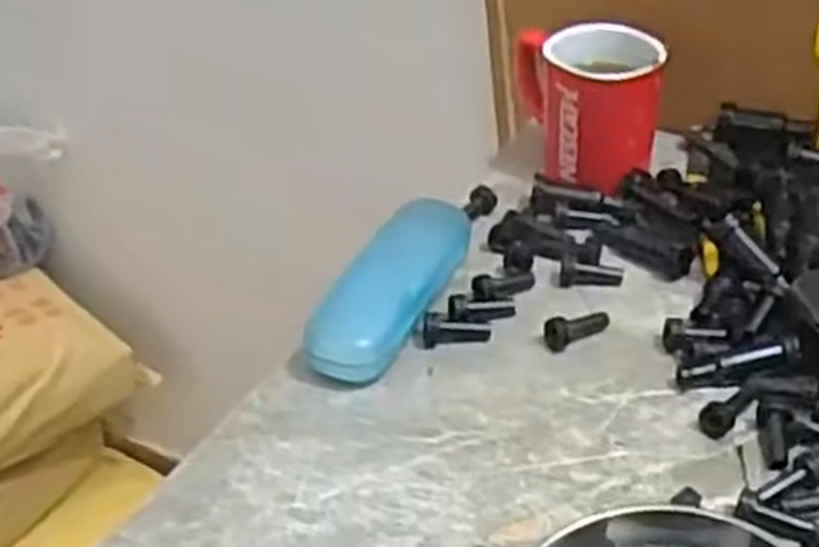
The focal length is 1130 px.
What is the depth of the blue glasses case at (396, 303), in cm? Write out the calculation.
Opposite edges: (448, 203), (323, 378)
Actual span ≈ 12.2 cm
Span in the image = sqrt((448 - 323)^2 + (378 - 203)^2) = 215 px
Depth = focal length * actual span / span in the image = 1130 * 12.2 / 215 = 64.1 cm
